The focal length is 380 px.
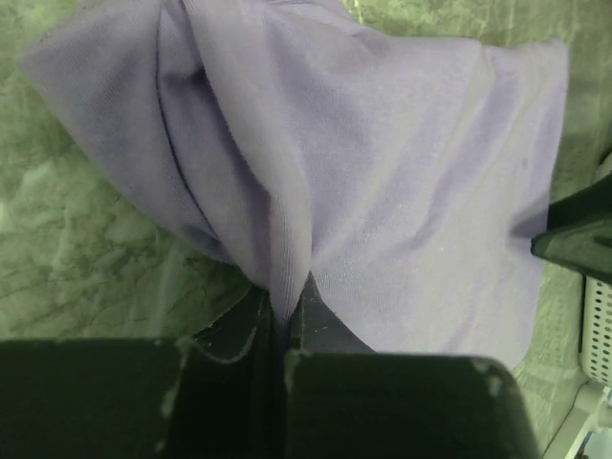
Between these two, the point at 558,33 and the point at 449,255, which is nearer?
the point at 449,255

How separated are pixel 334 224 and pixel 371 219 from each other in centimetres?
2.5

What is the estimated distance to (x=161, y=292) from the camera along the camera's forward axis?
0.13 m

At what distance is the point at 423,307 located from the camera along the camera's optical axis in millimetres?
211

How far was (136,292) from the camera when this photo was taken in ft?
0.41

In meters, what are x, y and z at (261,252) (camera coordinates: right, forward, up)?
(-0.015, 0.127, -0.007)

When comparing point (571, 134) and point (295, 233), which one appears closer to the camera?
point (295, 233)

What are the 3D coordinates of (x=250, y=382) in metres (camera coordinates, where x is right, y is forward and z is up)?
(-0.008, 0.055, -0.022)

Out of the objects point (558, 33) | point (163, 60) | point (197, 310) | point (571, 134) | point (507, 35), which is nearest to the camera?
point (163, 60)

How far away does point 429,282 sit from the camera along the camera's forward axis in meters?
0.21

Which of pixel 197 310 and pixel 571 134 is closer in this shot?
pixel 197 310

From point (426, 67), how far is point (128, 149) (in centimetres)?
13.2

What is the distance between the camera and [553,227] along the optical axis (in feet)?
0.93

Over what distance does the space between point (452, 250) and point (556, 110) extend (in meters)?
0.14

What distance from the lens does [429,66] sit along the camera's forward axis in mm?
169

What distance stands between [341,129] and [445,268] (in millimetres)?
118

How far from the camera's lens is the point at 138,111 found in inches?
4.35

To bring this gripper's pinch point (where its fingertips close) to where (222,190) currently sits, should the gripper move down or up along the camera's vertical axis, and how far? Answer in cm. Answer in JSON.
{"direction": "up", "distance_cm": 3.1}

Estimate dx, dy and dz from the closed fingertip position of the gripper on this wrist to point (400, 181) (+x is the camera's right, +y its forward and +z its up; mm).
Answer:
(51, 29, 42)

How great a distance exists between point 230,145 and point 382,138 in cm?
6.9

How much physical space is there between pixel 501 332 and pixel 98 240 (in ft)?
0.94

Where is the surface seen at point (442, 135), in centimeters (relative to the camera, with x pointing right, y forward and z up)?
(7.0, 18.9, 4.9)

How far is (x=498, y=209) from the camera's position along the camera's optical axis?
0.25 metres

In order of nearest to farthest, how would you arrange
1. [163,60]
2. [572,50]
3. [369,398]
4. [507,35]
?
[369,398] → [163,60] → [507,35] → [572,50]

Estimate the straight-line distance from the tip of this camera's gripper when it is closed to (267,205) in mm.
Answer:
35

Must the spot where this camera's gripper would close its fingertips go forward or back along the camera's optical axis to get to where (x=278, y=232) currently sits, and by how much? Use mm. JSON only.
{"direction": "back", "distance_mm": 24}

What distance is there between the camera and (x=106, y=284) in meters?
0.12
